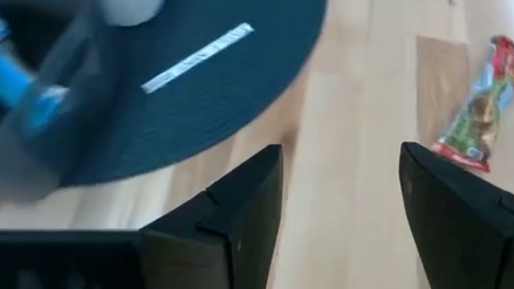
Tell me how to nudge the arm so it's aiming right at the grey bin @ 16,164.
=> The move is 16 cm left and 4 cm down.
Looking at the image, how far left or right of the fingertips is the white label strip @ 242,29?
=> 7 cm left, more or less.
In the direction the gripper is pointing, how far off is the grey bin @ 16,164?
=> 7 cm in the pointing direction.
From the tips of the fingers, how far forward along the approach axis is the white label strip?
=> Looks like 22 cm.
